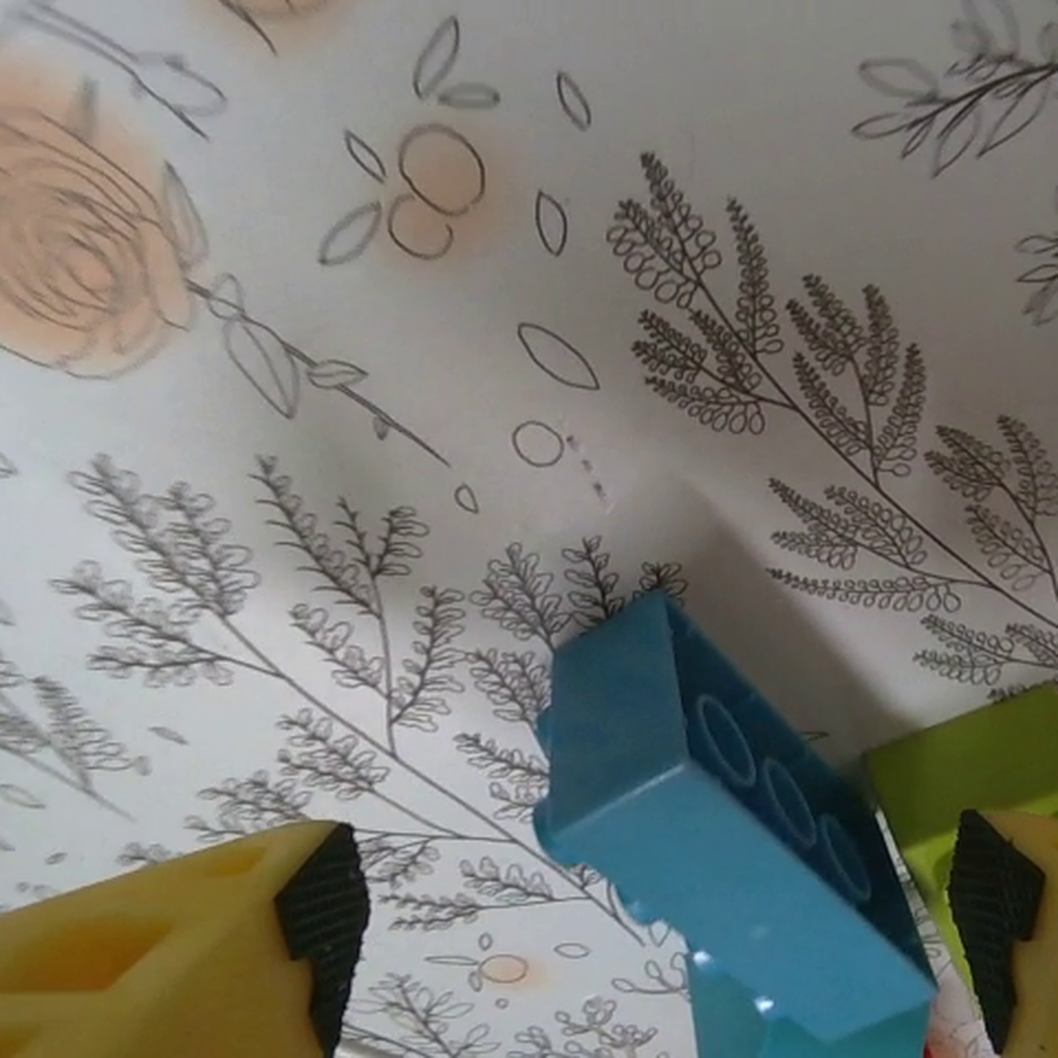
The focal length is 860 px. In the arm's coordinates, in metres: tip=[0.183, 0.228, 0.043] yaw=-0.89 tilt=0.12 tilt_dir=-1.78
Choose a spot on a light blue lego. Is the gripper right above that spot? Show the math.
Light blue lego: at (730, 838)
Spot straight below the gripper: (655, 826)
Gap right in the image ~ 0.009 m
Gap up in the image ~ -0.003 m
Image right, in the arm's axes = (cos(yaw), sin(yaw)) = (cos(-0.89), sin(-0.89)) = (0.629, -0.777)
Image up, in the arm's axes = (-sin(yaw), cos(yaw)) = (0.777, 0.629)
Move = gap right * image right + gap up * image up = 0.009 * (0.629, -0.777) + (-0.003) * (0.777, 0.629) = (0.003, -0.009) m
New position = tip + move = (0.183, 0.228) + (0.003, -0.009) = (0.186, 0.219) m
Length of the move = sqrt(0.003**2 + (-0.009)**2) = 0.009 m
Lined up (within 0.02 m)? 0.009 < 0.02, so yes
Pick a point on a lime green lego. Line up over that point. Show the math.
Lime green lego: at (981, 772)
Spot straight below the gripper: (655, 826)
Gap right in the image ~ 0.051 m
Gap up in the image ~ -0.020 m, ignoring height (the point only appears above the landing spot because of the viewpoint)
Image right, in the arm's axes = (cos(yaw), sin(yaw)) = (cos(-0.89), sin(-0.89)) = (0.629, -0.777)
Image up, in the arm's axes = (-sin(yaw), cos(yaw)) = (0.777, 0.629)
Move = gap right * image right + gap up * image up = 0.051 * (0.629, -0.777) + (-0.020) * (0.777, 0.629) = (0.017, -0.052) m
New position = tip + move = (0.183, 0.228) + (0.017, -0.052) = (0.200, 0.176) m
Length of the move = sqrt(0.017**2 + (-0.052)**2) = 0.055 m
Already lined up (within 0.02 m)? 0.055 >= 0.02, so no
